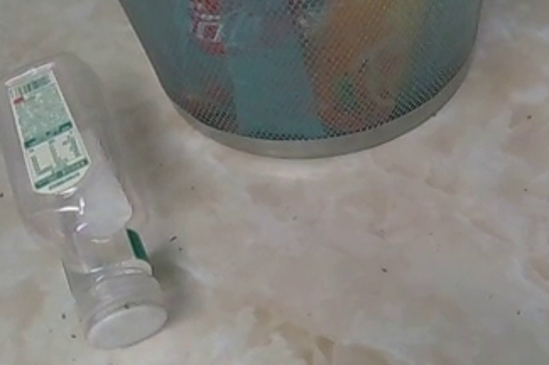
To centre the green label at column 48, row 130 in a zoomed-in view, which direction should the image itself be dragged, left or right?

Right.

Is the green label at column 48, row 130 more or less of a hazard to an arm working on the left side of the view than to one on the right?

More.

